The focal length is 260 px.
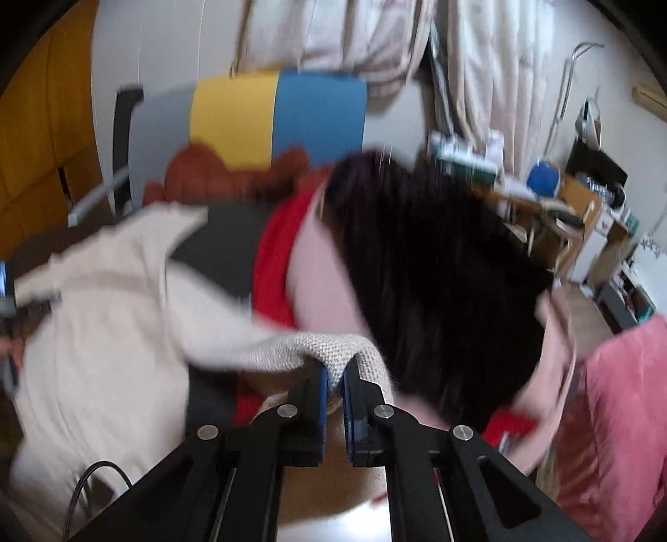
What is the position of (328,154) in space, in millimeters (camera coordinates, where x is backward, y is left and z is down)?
(-982, 25, -576)

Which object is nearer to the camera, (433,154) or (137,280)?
(137,280)

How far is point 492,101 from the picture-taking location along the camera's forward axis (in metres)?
0.810

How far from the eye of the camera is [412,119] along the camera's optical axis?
1.079 metres

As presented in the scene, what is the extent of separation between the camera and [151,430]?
193 millimetres

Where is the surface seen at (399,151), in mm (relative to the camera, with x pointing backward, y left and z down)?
(-1193, -344, -741)

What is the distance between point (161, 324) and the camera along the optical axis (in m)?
0.283

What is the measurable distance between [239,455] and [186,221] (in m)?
0.538

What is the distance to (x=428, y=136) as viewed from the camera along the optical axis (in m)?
1.138

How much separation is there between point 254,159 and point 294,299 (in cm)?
93.3

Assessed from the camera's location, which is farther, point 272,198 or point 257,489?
point 272,198

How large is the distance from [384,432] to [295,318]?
0.212 metres

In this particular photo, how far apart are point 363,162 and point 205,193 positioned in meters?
0.574

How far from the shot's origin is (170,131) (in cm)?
81.6

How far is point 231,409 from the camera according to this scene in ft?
0.769

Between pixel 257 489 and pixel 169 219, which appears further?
pixel 169 219

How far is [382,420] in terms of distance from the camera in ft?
0.235

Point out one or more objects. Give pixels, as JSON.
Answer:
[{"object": "pink cushion", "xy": [621, 409]}]
